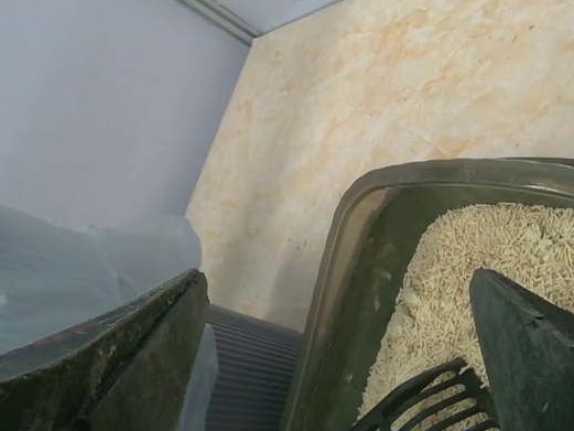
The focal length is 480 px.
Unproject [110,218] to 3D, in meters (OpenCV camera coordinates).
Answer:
(-0.299, 0.005, 0.871)

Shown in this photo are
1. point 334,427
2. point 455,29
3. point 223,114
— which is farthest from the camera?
point 223,114

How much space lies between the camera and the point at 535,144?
13.40 inches

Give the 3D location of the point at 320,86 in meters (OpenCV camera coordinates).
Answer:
(0.047, -0.176, 0.649)

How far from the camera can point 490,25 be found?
0.42m

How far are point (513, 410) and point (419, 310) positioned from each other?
25.3 centimetres

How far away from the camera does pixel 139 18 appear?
864 millimetres

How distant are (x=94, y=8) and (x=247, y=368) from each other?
2.279 ft

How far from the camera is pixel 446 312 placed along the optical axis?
0.33 meters

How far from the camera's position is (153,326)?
11.4cm

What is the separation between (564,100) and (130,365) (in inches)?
13.91

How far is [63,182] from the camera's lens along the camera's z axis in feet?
2.73

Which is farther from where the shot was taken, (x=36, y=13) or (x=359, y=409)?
(x=36, y=13)

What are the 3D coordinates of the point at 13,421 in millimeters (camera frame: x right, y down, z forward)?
(-36, 27, 68)

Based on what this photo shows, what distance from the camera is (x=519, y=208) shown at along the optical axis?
1.013 feet

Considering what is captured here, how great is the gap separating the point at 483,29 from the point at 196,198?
0.57 metres

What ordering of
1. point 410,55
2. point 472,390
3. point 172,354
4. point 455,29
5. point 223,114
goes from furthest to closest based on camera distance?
point 223,114 → point 410,55 → point 455,29 → point 472,390 → point 172,354

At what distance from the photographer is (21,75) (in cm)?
79.1

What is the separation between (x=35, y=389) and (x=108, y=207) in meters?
0.84

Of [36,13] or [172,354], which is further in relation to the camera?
[36,13]

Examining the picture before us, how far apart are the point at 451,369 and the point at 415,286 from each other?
0.255ft

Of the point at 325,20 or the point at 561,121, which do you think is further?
the point at 325,20

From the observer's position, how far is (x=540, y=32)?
0.37 metres
